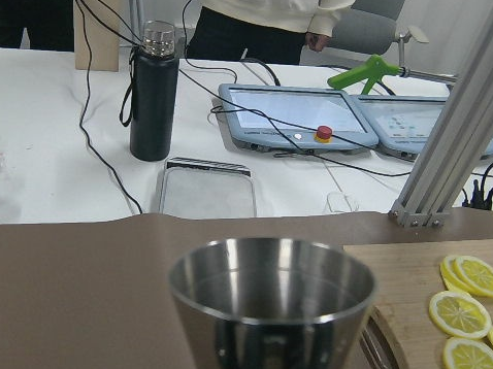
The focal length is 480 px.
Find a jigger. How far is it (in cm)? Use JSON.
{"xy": [247, 325], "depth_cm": 20.0}
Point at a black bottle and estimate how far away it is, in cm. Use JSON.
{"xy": [155, 62], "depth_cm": 72.1}
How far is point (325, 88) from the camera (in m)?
1.127
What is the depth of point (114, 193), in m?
0.744
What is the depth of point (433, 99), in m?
1.153
